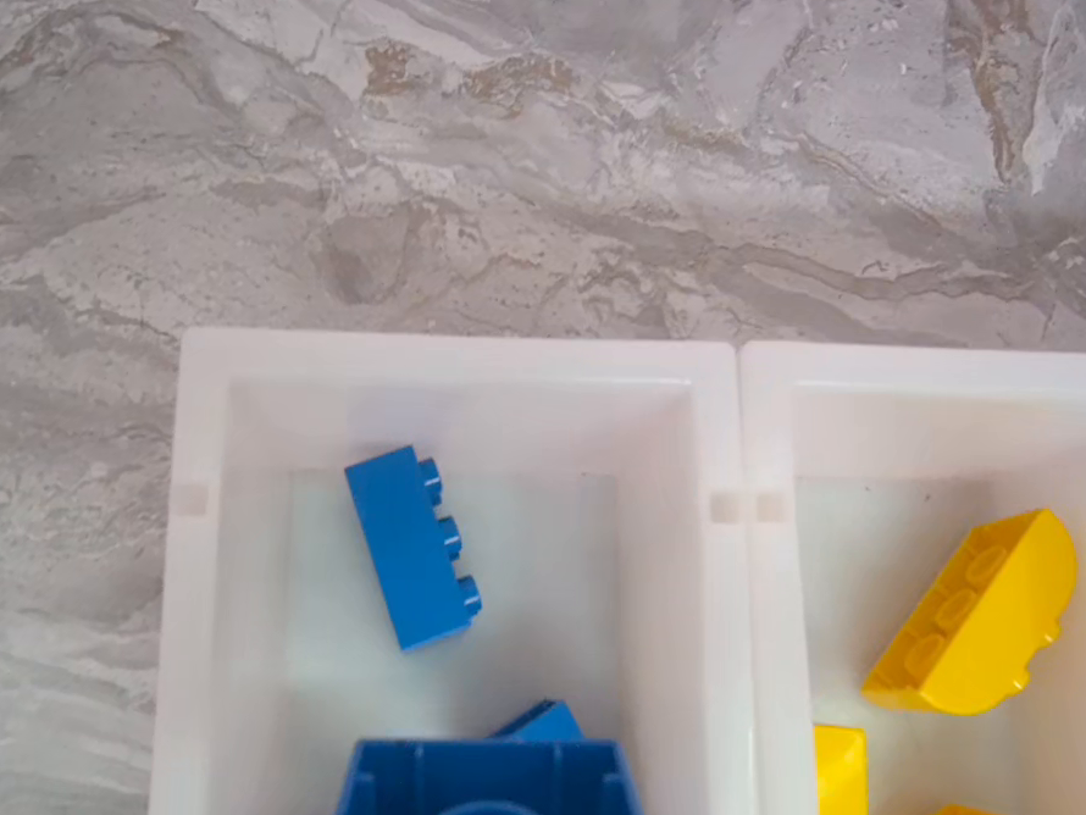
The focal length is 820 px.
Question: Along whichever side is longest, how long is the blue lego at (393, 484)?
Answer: 0.05 m

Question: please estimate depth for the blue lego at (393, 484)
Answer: 0.22 m

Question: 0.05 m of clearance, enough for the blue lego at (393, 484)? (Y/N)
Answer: Y

